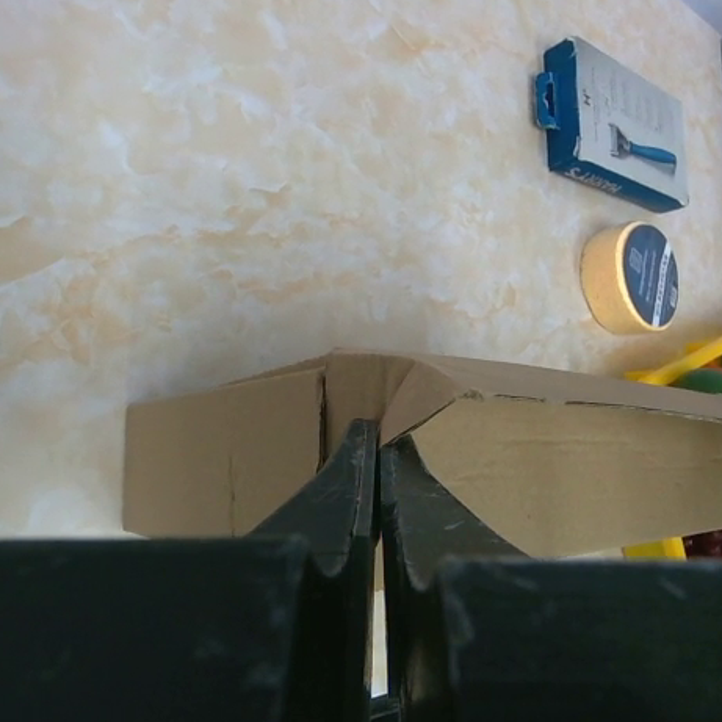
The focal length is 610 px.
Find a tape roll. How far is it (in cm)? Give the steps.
Pixel: (628, 262)
Edge pixels: (629, 223), (629, 332)
Span in pixels = 332 - 223 = 109 px
True span ≈ 9.8 cm
Distance from the camera = focal length * true span / span in pixels = 610 * 9.8 / 109 = 54.8 cm
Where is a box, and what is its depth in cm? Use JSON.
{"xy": [611, 124], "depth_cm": 55.1}
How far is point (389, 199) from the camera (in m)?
0.426
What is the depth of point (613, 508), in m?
0.252
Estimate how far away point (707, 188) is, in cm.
73.4
